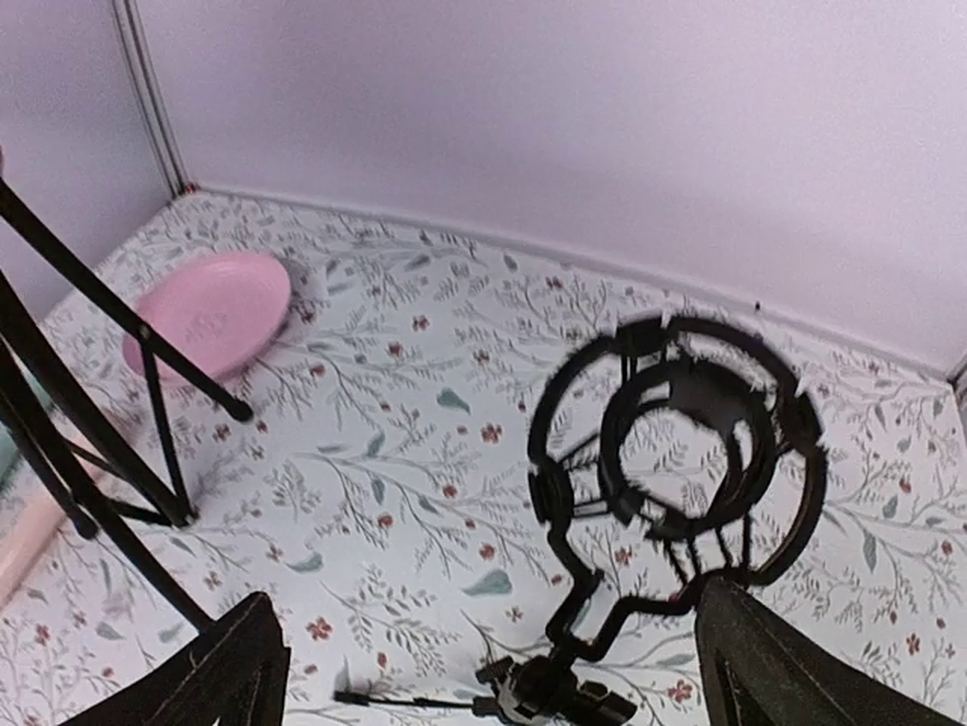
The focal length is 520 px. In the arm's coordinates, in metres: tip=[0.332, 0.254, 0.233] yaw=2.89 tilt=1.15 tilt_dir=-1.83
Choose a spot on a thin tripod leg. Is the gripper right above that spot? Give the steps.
Thin tripod leg: pixel (79, 273)
Where the gripper would land: (487, 694)
Gap right in the picture ≈ -0.221 m
Gap up in the picture ≈ 0.158 m
Picture right, in the arm's axes = (cos(yaw), sin(yaw)) = (cos(2.89), sin(2.89)) = (-0.969, 0.249)
Picture up, in the arm's axes = (-sin(yaw), cos(yaw)) = (-0.249, -0.969)
Move = gap right × picture right + gap up × picture up = -0.221 × (-0.969, 0.249) + 0.158 × (-0.249, -0.969) = (0.175, -0.208) m
Target = tip + move = (0.332, 0.254) + (0.175, -0.208) = (0.507, 0.046) m
Length of the move = √(0.175² + (-0.208)²) = 0.272 m
Lined up (within 0.02 m)? 0.272 ≥ 0.02, so no
